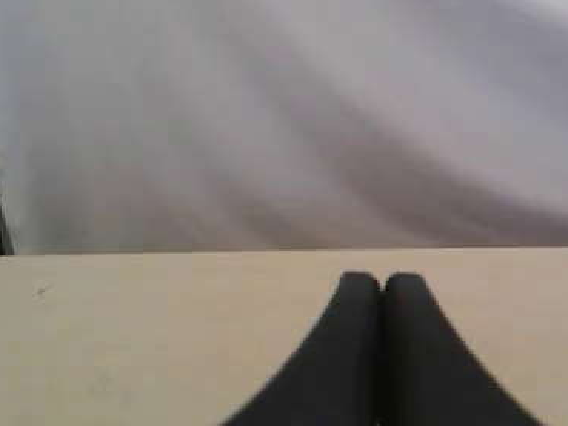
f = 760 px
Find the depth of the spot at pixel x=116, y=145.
111.7 cm
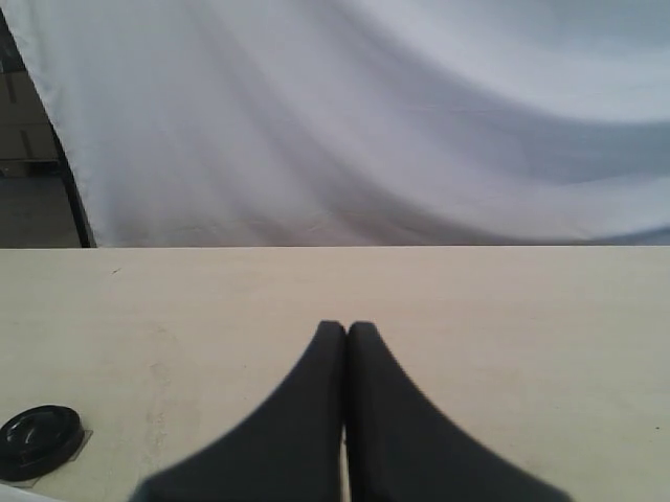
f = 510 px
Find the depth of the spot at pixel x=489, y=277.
59.3 cm
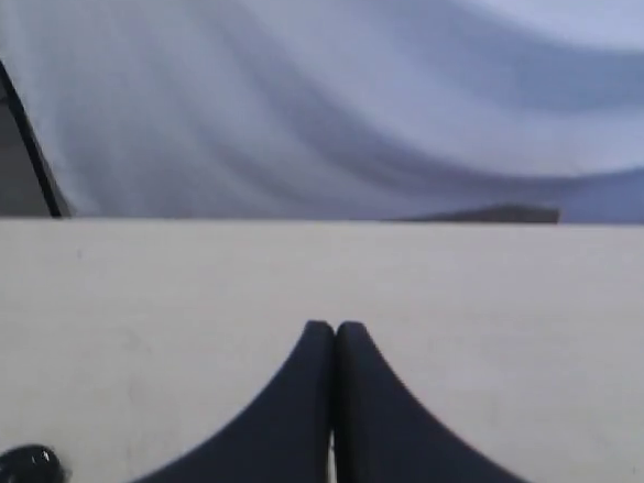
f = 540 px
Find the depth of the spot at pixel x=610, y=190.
115.0 cm
